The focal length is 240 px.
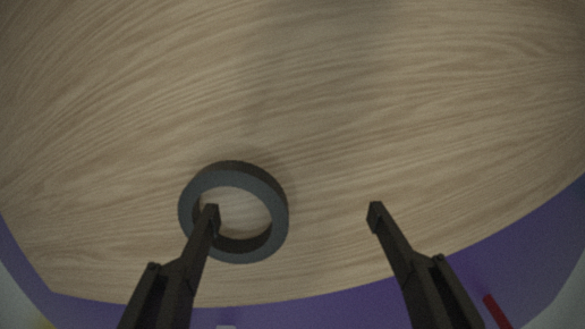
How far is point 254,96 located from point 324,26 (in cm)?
8.3

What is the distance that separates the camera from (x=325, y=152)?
21.1 cm

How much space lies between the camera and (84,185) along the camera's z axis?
21.7 centimetres

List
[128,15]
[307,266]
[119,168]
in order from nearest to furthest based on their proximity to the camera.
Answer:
[128,15] < [119,168] < [307,266]

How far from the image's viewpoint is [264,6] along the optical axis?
164 mm

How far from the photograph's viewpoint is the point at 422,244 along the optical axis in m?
0.258

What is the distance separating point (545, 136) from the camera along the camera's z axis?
21.1 centimetres

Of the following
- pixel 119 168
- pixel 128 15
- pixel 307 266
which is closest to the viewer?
pixel 128 15

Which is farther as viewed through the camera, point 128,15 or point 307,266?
point 307,266

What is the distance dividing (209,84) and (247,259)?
169 millimetres

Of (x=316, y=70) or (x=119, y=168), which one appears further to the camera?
(x=119, y=168)

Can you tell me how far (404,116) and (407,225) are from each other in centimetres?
12.4

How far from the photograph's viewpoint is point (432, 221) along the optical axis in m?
0.246

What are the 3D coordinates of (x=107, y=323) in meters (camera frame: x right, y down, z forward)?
(-1.788, 1.571, 1.458)

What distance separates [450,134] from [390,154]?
0.073 meters

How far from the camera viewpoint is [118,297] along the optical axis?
0.297 meters

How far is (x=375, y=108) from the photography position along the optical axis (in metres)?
0.198

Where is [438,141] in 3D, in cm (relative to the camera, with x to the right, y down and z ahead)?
(14.7, -2.3, 21.0)

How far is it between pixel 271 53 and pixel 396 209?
0.642 feet

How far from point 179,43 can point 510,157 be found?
39.5 centimetres

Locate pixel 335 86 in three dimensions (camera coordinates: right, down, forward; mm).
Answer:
(36, -65, 191)

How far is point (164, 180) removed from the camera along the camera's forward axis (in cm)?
21.7
